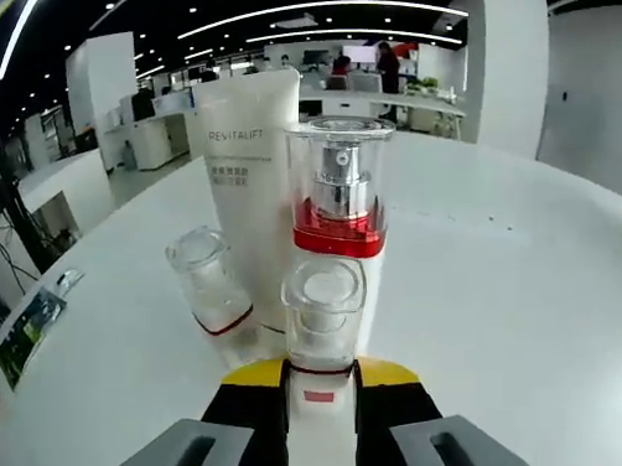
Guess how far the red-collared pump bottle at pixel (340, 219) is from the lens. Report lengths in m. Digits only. 0.1
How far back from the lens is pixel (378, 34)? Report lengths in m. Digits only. 4.2
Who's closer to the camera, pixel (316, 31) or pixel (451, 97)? pixel (451, 97)
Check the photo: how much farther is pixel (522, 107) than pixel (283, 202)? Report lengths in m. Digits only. 1.5
